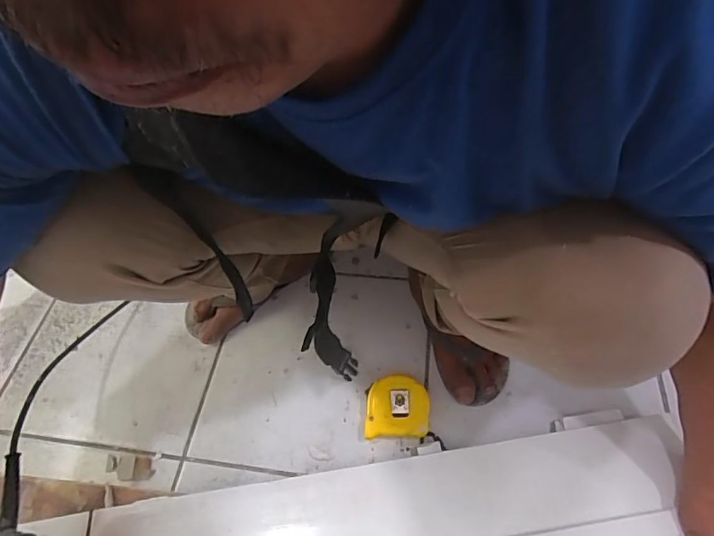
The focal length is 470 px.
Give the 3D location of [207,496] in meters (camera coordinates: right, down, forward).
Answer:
(-0.167, 0.256, 0.522)

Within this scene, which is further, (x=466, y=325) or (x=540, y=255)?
(x=466, y=325)

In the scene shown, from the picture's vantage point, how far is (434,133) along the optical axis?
0.774 feet

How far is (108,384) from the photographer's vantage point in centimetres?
65.5

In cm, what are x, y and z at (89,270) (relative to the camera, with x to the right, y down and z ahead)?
(-19.8, 0.2, 34.4)

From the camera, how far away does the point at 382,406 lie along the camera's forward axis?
568mm

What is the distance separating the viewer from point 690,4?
0.564 feet

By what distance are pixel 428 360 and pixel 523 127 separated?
460 millimetres

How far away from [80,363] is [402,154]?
624 mm

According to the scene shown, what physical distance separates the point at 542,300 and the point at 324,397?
0.402 meters

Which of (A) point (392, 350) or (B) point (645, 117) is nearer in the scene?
(B) point (645, 117)

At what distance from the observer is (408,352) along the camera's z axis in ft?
2.132

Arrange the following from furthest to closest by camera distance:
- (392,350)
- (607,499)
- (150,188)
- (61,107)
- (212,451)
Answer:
(392,350) → (212,451) → (607,499) → (150,188) → (61,107)

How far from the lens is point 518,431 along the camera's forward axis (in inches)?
22.76

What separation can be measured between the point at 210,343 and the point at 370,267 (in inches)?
10.26

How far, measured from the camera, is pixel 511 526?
495mm

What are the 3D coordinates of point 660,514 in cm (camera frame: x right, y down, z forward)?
(31.7, 25.8, 48.6)

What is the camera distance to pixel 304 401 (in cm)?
61.9

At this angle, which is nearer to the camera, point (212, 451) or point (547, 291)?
point (547, 291)

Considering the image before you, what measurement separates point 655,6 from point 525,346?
20.9 centimetres

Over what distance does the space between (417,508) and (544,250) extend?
35.4 cm

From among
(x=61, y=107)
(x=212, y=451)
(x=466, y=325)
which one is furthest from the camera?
(x=212, y=451)

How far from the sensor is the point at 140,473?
1.885 ft
